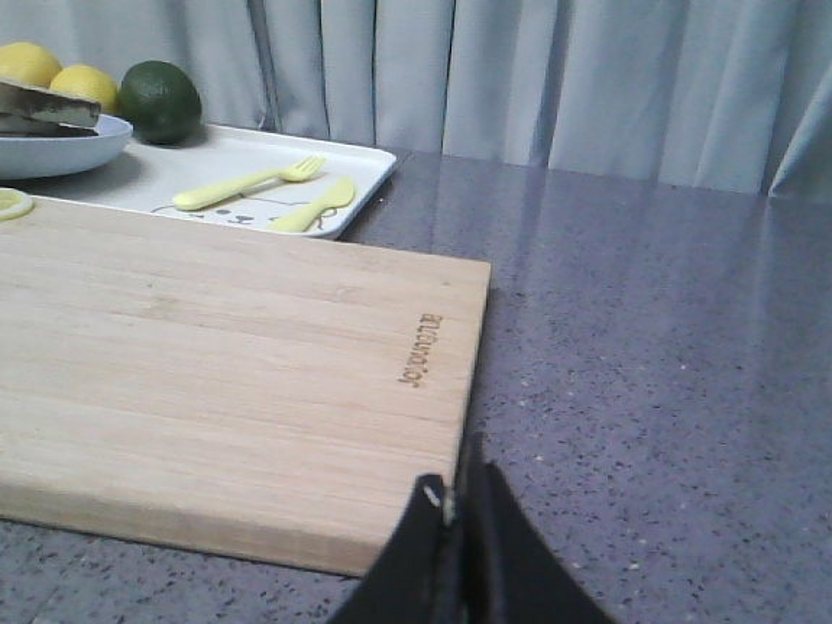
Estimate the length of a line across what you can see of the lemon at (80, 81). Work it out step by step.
True size ≈ 5.3 cm
Endpoints: (58, 72), (116, 96)
Size in the image = √((116 - 58)² + (96 - 72)²) = 63 px
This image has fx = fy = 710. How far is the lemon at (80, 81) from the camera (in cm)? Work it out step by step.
Distance from the camera = focal length · true size / size in the image = 710 · 5.3 / 63 = 59.7 cm
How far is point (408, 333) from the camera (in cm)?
32.4
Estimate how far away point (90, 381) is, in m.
0.263
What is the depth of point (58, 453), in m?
0.225
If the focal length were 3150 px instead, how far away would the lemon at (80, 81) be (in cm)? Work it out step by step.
Distance from the camera = focal length · true size / size in the image = 3150 · 5.3 / 63 = 265.0 cm
